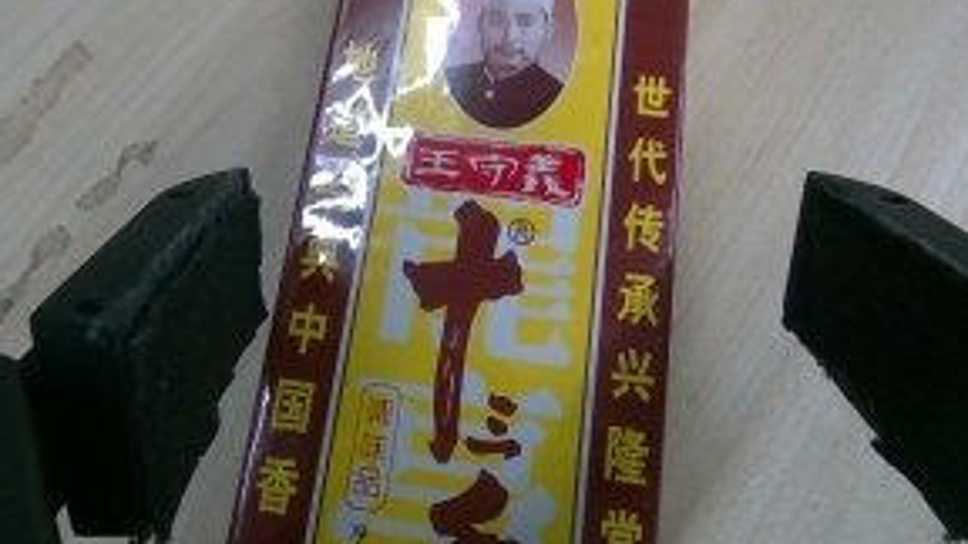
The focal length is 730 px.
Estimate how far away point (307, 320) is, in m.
0.107
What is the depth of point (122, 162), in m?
0.145
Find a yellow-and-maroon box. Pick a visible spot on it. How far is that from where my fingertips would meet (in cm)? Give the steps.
Where the fingertips would meet: at (523, 216), depth ≈ 11.4 cm
Yellow-and-maroon box: at (458, 444), depth ≈ 10.2 cm
Ahead = object depth − fingertip depth = 10.2 − 11.4 = -1.2 cm
Right of the fingertips ≈ -1.0 cm
Down from the fingertips ≈ 3.1 cm
Straight-line distance = √(ahead² + right² + down²) = √((-1.2)² + (-1.0)² + 3.1²) = 3.5 cm
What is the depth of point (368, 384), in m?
0.104
